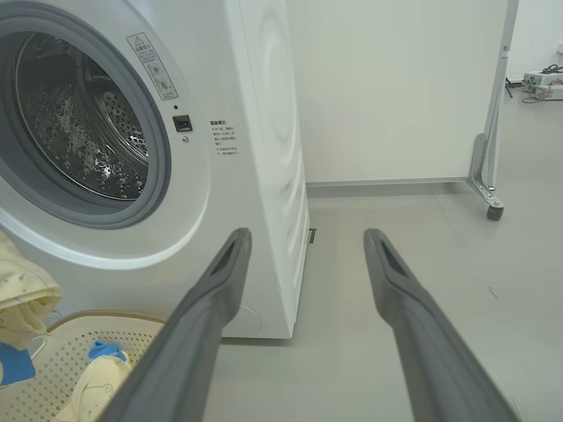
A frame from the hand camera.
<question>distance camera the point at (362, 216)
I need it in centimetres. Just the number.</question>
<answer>100.7</answer>
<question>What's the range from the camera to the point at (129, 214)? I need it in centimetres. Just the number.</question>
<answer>48.9</answer>
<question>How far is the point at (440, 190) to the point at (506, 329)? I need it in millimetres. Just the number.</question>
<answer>656</answer>
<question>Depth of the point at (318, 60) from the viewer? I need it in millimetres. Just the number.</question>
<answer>878</answer>
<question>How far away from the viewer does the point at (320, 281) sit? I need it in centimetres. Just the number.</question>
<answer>75.5</answer>
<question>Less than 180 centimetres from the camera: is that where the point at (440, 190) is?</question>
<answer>Yes.</answer>
